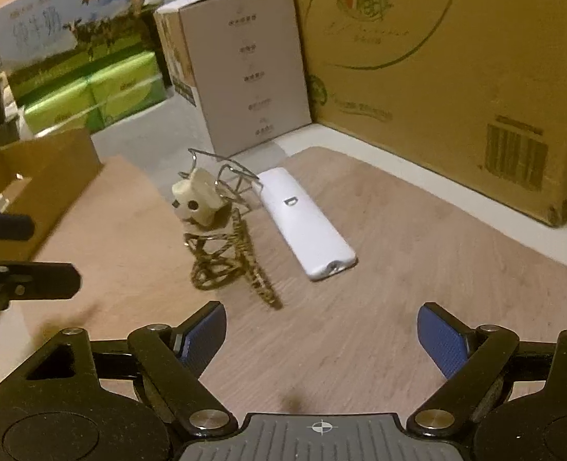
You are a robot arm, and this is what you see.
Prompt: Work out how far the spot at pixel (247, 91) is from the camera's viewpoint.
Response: Around 0.409 m.

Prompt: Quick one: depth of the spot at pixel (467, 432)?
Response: Around 0.056 m.

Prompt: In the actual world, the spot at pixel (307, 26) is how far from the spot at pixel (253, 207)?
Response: Around 0.214 m.

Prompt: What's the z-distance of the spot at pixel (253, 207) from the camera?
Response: Around 0.355 m.

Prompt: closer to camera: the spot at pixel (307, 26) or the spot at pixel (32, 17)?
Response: The spot at pixel (307, 26).

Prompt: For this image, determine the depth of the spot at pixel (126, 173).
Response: Around 0.462 m.

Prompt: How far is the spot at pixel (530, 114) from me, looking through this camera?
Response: Around 0.225 m.

